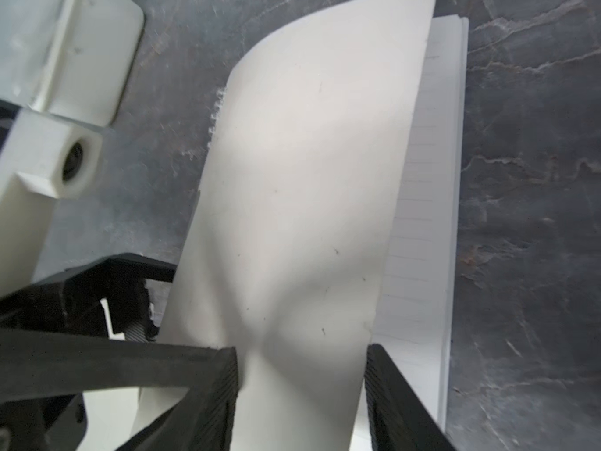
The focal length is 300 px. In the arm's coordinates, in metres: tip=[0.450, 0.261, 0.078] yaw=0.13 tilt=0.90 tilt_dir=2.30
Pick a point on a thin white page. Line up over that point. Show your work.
Thin white page: at (412, 325)
Spot straight below the gripper: (376, 342)
Gap right in the picture ~ 0.018 m
Gap up in the picture ~ 0.010 m
Picture right, in the arm's axes = (cos(yaw), sin(yaw)) = (cos(0.13), sin(0.13)) = (0.992, 0.130)
Picture up, in the arm's axes = (-sin(yaw), cos(yaw)) = (-0.130, 0.992)
Move = gap right * picture right + gap up * picture up = 0.018 * (0.992, 0.130) + 0.010 * (-0.130, 0.992) = (0.017, 0.012) m
New position = tip + move = (0.450, 0.261) + (0.017, 0.012) = (0.467, 0.273) m
Distance to move = sqrt(0.017**2 + 0.012**2) = 0.021 m
Lined up before the move (within 0.02 m)? 0.021 >= 0.02, so no
